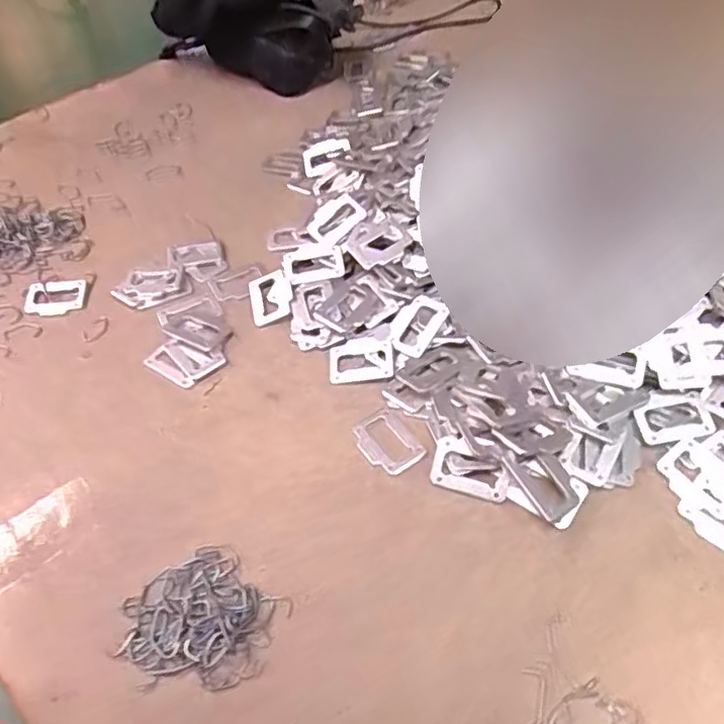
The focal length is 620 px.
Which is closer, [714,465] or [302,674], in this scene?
[302,674]

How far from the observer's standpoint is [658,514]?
0.400 meters

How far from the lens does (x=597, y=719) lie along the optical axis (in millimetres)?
327

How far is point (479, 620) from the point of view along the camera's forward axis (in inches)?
14.29

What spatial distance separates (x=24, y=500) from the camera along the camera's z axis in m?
0.419

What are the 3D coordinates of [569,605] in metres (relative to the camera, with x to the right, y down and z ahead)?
(0.123, 0.144, 0.366)

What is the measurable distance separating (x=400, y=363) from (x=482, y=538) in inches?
5.85

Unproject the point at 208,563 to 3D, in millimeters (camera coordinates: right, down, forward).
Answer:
(-96, 126, 387)

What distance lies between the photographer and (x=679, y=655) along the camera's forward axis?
34.5 cm

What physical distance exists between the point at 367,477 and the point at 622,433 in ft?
0.584

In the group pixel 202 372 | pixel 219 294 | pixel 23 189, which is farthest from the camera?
pixel 23 189

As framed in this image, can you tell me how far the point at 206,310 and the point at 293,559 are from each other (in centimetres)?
23.9

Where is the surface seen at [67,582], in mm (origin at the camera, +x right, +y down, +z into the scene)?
(-183, 137, 383)

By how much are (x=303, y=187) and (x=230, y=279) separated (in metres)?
0.158

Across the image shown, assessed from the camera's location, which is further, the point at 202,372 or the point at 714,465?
the point at 202,372

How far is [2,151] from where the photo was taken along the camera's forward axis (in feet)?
2.401

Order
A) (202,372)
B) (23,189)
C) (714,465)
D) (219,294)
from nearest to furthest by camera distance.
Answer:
(714,465) < (202,372) < (219,294) < (23,189)

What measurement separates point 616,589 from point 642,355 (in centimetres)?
16.3

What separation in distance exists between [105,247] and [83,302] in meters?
0.073

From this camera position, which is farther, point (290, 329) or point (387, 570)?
point (290, 329)

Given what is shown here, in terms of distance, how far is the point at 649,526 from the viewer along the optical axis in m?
0.395

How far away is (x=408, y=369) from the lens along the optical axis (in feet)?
1.566

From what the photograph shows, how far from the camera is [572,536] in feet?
1.293
